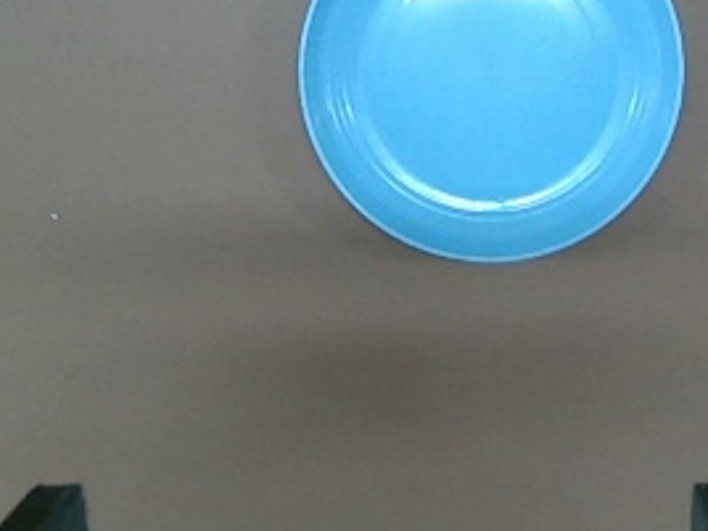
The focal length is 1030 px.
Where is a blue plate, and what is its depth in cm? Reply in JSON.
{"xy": [492, 48], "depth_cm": 54.3}
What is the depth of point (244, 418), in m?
0.570
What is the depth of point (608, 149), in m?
0.545
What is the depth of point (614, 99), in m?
0.546
